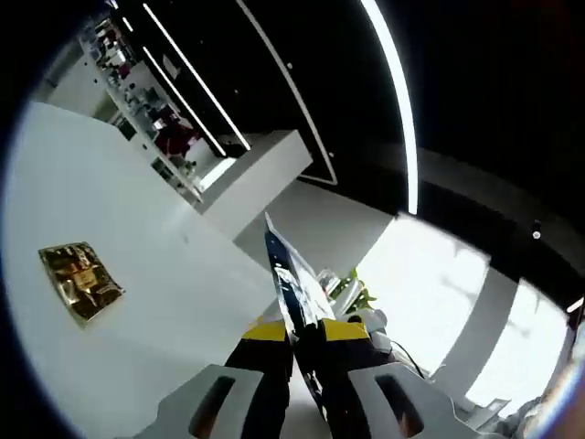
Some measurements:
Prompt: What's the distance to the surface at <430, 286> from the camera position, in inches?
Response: 74.5 in from the camera.

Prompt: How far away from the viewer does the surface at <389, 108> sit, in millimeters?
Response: Maybe 1675 mm.

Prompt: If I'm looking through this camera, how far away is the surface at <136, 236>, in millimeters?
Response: 186 mm, roughly.

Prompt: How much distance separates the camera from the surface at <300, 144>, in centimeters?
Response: About 303.8 cm from the camera.

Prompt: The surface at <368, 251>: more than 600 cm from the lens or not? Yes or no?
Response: No

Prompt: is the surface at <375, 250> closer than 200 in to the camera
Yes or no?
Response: Yes

